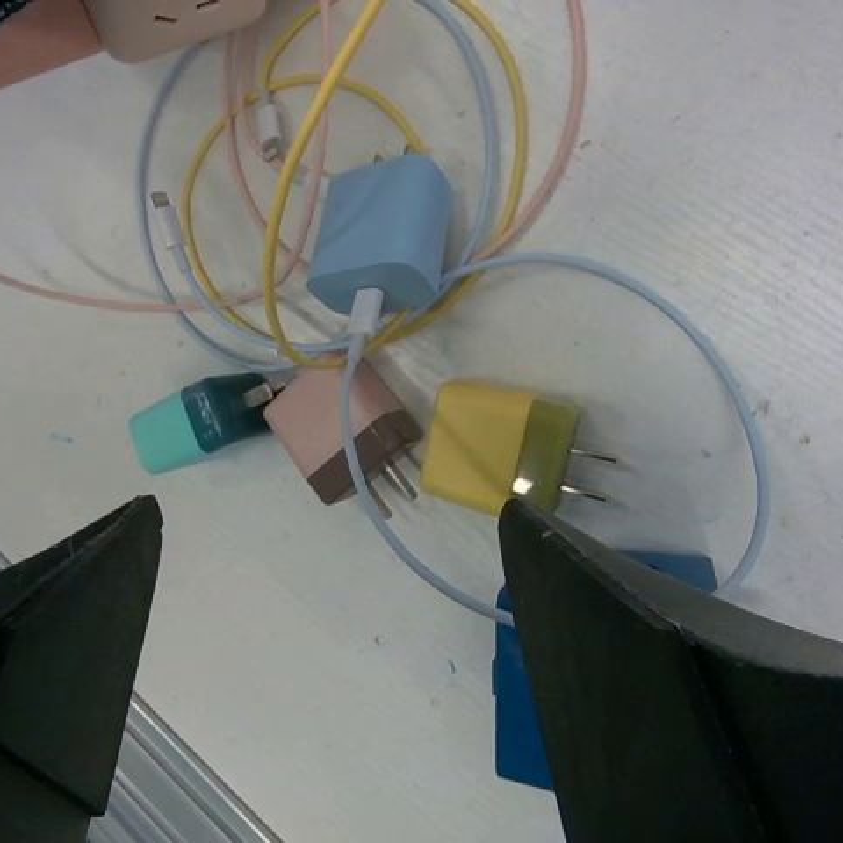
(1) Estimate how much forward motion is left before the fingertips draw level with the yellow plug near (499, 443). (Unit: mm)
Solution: 58 millimeters
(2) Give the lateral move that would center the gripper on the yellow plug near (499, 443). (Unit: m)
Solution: right: 0.054 meters
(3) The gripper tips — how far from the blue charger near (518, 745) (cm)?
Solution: 10.3 centimeters
